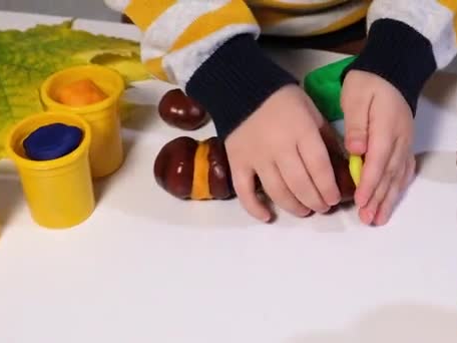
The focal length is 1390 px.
Tell me how long the yellow paint jar seen at column 55, row 176 is, end to end. -> 0.062 metres
I'd like the real length of the brown chestnut shell seen at column 176, row 166, please. -> 0.032 metres
